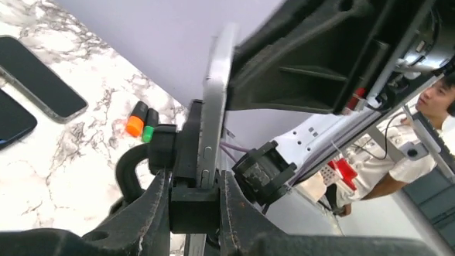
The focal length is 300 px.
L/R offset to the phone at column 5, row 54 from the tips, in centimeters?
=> 27.2 to the left
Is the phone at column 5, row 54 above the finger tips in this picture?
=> yes
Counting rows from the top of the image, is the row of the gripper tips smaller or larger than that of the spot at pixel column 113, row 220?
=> smaller
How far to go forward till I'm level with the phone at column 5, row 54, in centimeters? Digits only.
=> 26.7
